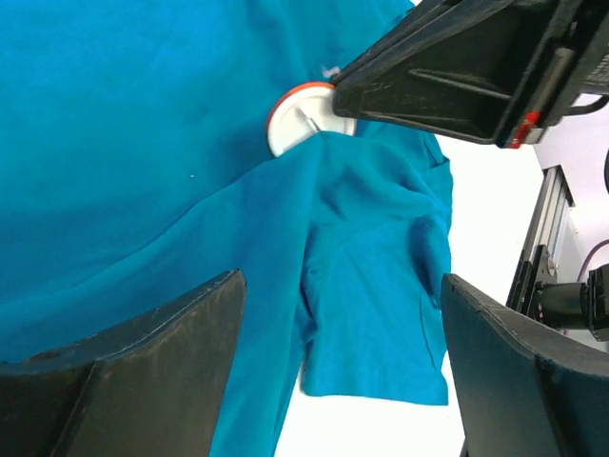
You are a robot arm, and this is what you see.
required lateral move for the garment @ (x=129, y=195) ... left
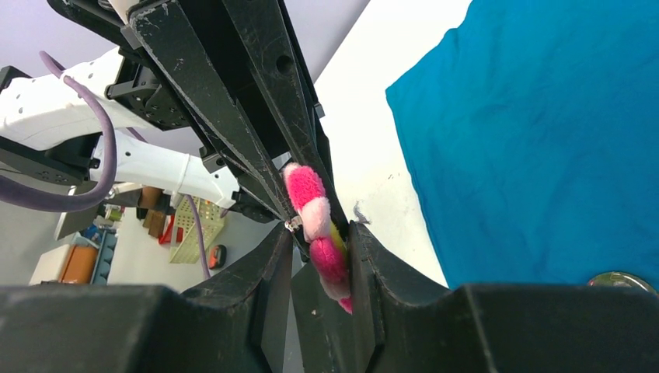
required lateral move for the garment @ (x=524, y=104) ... right
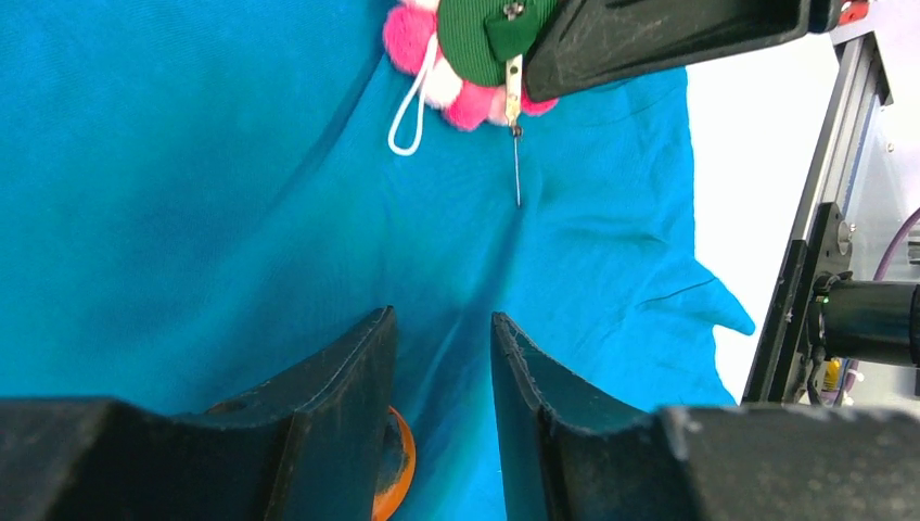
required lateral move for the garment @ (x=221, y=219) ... left
